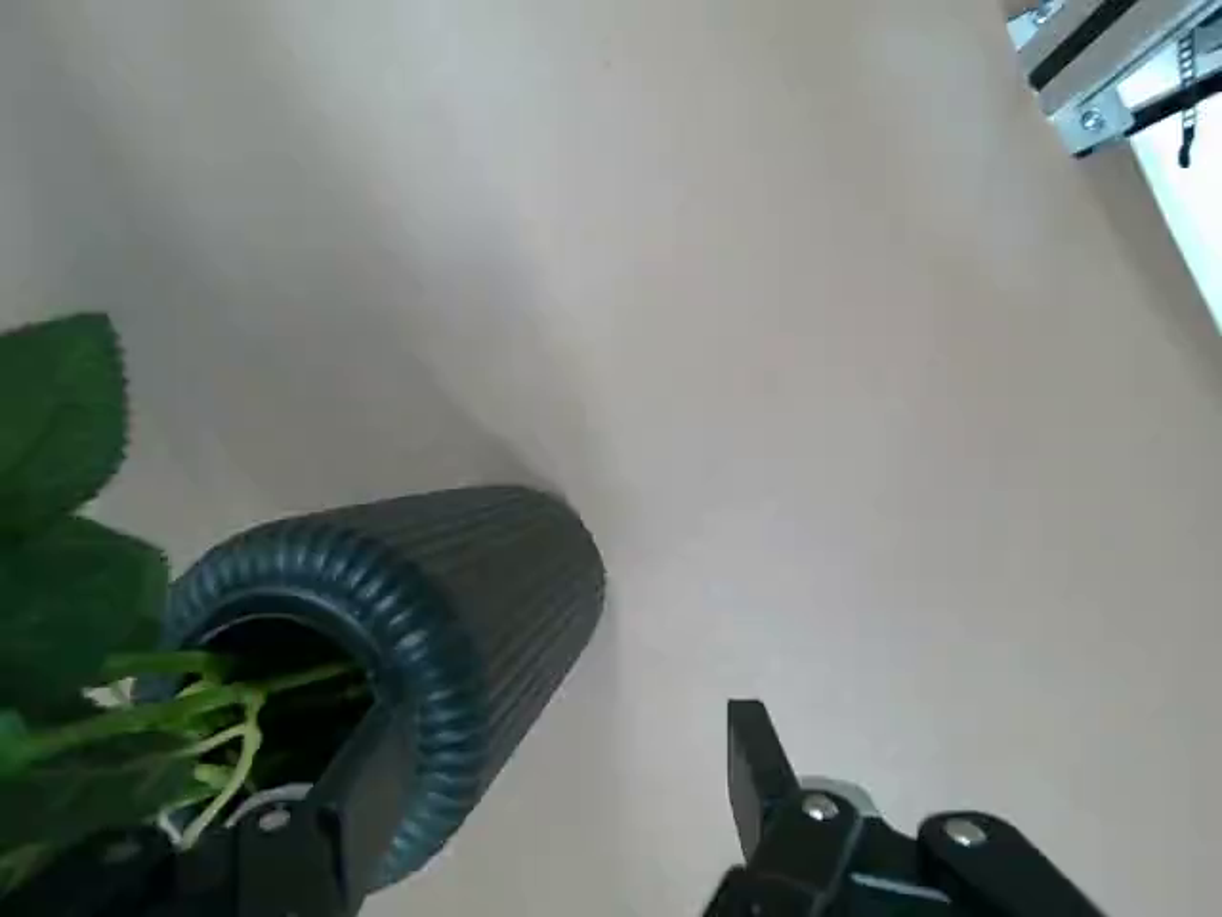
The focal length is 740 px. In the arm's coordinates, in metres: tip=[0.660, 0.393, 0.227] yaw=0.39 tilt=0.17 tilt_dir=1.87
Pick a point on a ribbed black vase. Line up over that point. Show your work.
Ribbed black vase: at (461, 593)
Where the gripper would land: (590, 603)
Error right in the picture ≈ -0.035 m
Error up in the picture ≈ 0.019 m
Picture right, in the arm's axes = (cos(yaw), sin(yaw)) = (cos(0.39), sin(0.39)) = (0.925, 0.380)
Picture up, in the arm's axes = (-sin(yaw), cos(yaw)) = (-0.380, 0.925)
Move = error right * picture right + error up * picture up = -0.035 * (0.925, 0.380) + 0.019 * (-0.380, 0.925) = (-0.040, 0.004) m
Goal = tip + move = (0.660, 0.393) + (-0.040, 0.004) = (0.620, 0.397) m
Length of the move = sqrt((-0.040)^2 + 0.004^2) = 0.040 m
Lined up to begin with (within 0.02 m)? 0.040 >= 0.02, so no
